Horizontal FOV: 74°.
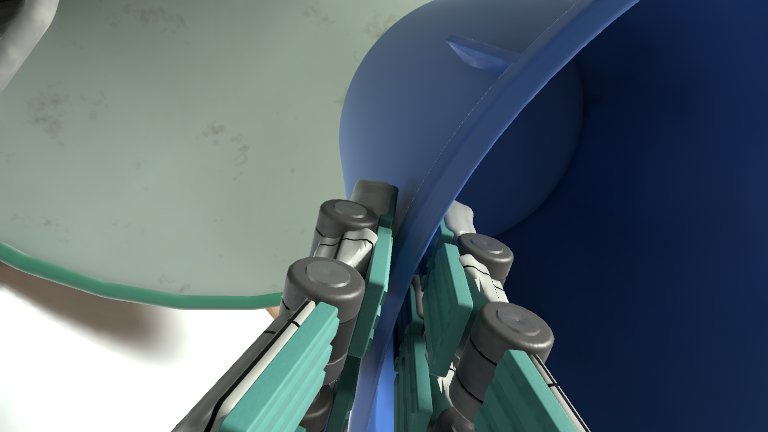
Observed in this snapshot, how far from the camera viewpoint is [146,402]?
0.758 metres

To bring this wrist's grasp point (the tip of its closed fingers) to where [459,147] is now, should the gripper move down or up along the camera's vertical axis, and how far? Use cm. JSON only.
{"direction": "up", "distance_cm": 3.6}

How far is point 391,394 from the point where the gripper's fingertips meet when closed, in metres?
0.088

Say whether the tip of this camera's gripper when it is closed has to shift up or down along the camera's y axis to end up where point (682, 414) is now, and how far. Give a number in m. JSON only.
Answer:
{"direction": "down", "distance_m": 0.093}

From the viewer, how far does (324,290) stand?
3.50 inches

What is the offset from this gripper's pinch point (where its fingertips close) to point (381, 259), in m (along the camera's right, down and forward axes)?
(-0.004, -0.011, -0.040)

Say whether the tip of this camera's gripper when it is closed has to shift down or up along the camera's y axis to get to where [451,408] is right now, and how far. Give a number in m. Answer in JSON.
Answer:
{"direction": "down", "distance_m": 0.022}

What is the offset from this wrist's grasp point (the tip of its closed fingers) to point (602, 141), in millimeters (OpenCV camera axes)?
(172, -80, 258)

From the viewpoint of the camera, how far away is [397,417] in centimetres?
12.5

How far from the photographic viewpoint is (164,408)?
0.791m

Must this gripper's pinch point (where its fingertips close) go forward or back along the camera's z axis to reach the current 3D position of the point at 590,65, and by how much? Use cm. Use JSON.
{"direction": "forward", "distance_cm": 23.9}

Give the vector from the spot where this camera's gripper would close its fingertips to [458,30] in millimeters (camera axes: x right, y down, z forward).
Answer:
(27, -96, 59)

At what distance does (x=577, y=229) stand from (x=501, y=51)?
31.2 cm

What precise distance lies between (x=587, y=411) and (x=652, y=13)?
0.770 feet

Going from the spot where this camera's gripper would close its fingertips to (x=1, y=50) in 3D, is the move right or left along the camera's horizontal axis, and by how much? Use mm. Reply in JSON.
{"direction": "left", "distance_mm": 178}

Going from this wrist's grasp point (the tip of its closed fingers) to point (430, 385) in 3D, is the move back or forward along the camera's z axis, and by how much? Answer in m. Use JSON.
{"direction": "back", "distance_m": 0.025}

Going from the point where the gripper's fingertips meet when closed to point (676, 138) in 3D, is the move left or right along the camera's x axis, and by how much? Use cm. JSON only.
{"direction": "right", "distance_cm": 19.4}

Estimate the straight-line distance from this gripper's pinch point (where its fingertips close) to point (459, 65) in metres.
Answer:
0.079

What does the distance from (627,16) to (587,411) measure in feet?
0.785

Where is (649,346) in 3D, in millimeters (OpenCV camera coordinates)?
(170, 83, 324)
